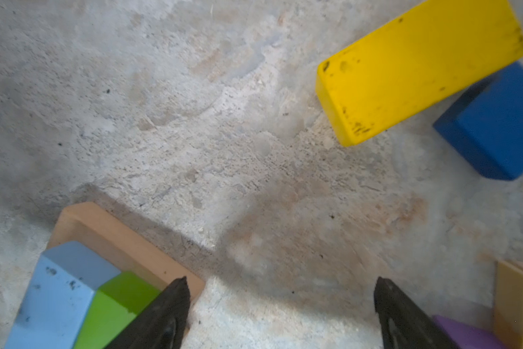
A puck slides from the dark-blue cube @ (507, 120) horizontally toward the left border of the image. Will it go over the image's central vertical line?
yes
Which of the dark-blue cube @ (507, 120) or the purple wooden cube @ (469, 337) sits with a smaller gap to the image's lower border?
the purple wooden cube
Which vertical rule-of-thirds line is the dark-blue cube @ (507, 120) farther from: right or left?
left
